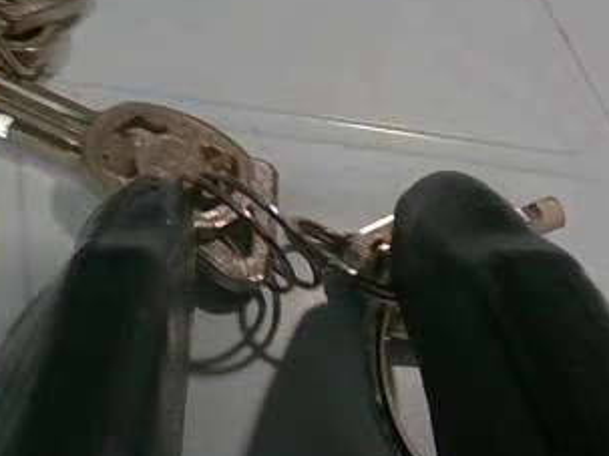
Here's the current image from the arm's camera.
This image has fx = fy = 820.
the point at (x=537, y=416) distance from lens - 6.6 centimetres
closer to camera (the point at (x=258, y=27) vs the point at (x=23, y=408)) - The point at (x=23, y=408)
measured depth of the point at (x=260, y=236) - 12.3 centimetres
